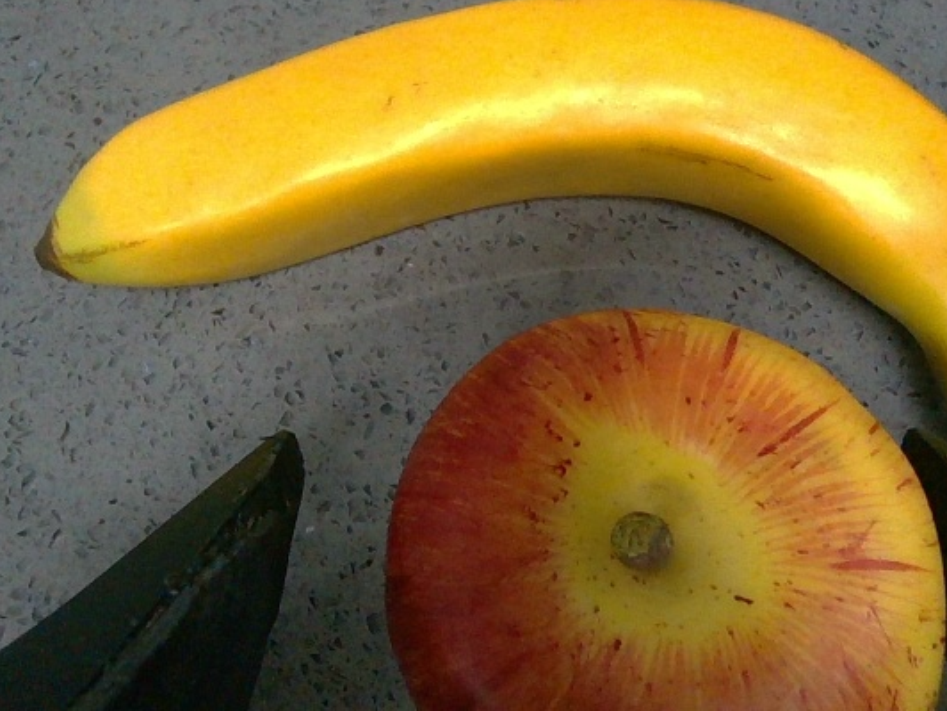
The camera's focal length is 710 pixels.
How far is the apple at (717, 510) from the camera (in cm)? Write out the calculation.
Physical span ≈ 6.0 cm
Edge pixels: (392, 510), (928, 510)
Span in the image = 928 - 392 = 536 px
Distance from the camera = focal length * physical span / span in the image = 710 * 6.0 / 536 = 7.9 cm
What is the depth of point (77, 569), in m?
0.133
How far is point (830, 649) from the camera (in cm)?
7.1
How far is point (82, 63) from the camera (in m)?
0.180
